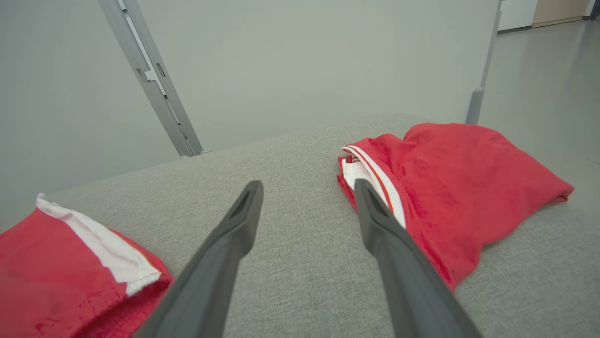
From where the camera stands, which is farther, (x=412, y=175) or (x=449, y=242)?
(x=412, y=175)

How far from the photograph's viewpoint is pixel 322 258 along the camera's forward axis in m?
0.198

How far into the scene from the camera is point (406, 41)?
0.651 meters

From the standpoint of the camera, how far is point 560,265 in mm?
166

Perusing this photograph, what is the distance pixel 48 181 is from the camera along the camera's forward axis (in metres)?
0.674

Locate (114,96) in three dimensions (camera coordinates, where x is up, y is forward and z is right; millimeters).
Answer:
(190, 591, -485)

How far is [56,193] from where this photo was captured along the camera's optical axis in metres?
0.403

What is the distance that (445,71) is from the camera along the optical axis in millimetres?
720

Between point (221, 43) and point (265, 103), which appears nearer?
point (221, 43)

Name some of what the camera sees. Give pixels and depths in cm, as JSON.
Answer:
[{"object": "garment", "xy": [56, 262], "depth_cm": 20.6}]

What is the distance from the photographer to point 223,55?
594mm

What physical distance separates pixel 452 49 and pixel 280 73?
0.524 meters

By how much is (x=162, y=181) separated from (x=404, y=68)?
27.74 inches

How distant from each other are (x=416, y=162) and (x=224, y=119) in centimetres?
58.3

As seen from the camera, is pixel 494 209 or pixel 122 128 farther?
pixel 122 128

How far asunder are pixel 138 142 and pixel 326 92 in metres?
0.572

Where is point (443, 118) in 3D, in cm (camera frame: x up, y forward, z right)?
(18.1, 81.1, 50.5)

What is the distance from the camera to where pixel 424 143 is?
0.256 metres
